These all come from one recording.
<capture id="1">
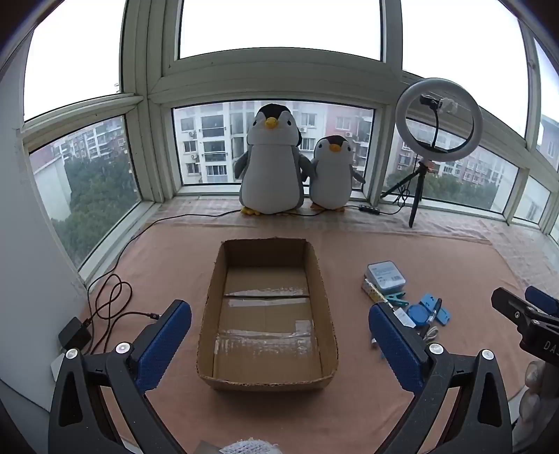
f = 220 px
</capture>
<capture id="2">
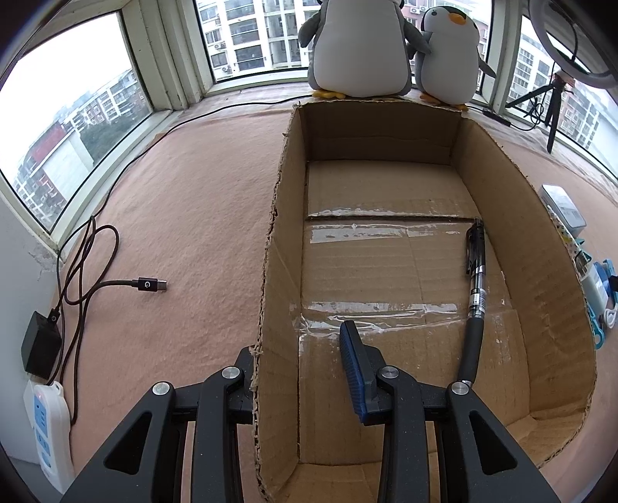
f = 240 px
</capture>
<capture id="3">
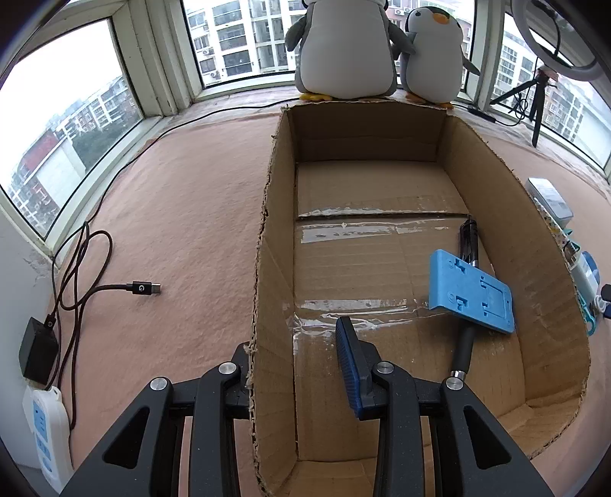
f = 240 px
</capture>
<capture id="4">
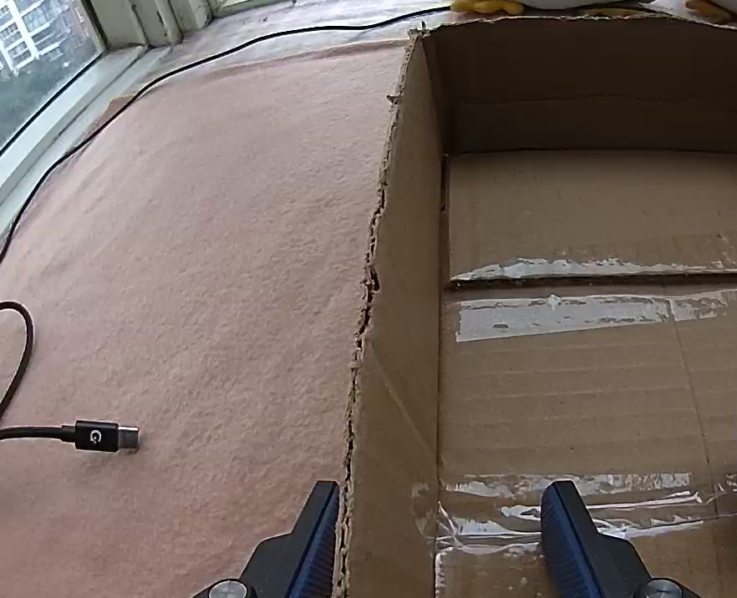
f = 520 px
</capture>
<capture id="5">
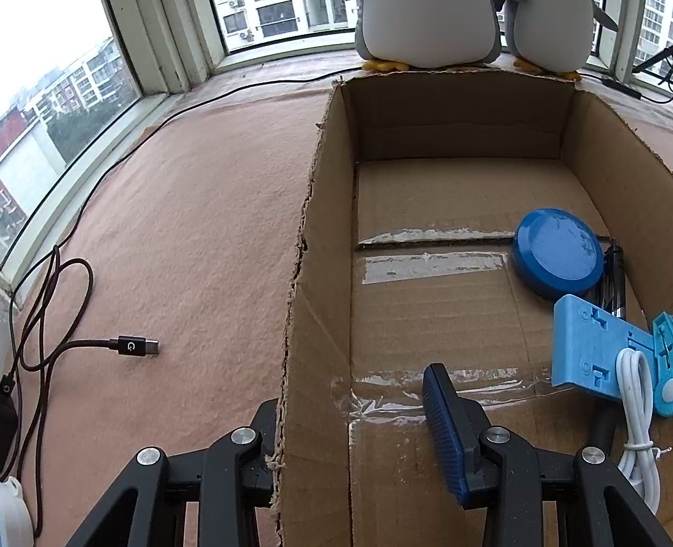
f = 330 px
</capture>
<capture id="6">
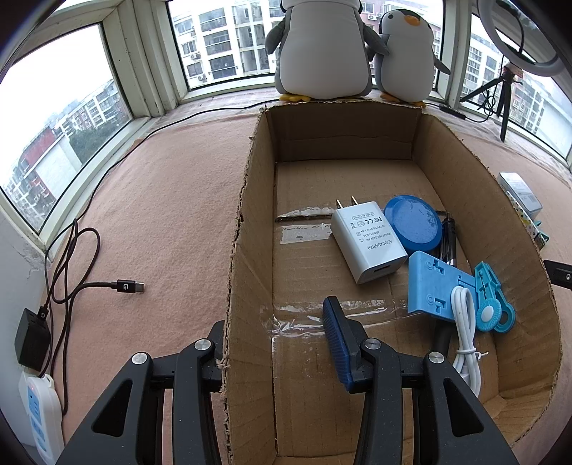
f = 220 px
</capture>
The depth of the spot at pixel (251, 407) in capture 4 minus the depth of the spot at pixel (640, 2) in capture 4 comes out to -16 cm.
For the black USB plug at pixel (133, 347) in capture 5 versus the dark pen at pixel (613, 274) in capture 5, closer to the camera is the dark pen.
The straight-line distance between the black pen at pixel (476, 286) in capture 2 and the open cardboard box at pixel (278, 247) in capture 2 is 13 cm.
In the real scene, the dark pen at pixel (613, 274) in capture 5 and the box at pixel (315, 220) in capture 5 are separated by 14 cm, point to point.
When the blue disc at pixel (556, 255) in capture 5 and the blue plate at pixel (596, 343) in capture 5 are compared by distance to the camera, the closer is the blue plate.
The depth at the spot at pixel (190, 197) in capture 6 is 20 cm.
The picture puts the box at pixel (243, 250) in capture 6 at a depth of 9 cm.
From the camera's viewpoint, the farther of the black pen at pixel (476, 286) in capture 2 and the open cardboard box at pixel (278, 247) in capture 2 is the black pen.
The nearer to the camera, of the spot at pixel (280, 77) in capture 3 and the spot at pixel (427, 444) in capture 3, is the spot at pixel (427, 444) in capture 3.
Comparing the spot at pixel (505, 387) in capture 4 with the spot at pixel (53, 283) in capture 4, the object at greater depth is the spot at pixel (53, 283) in capture 4.
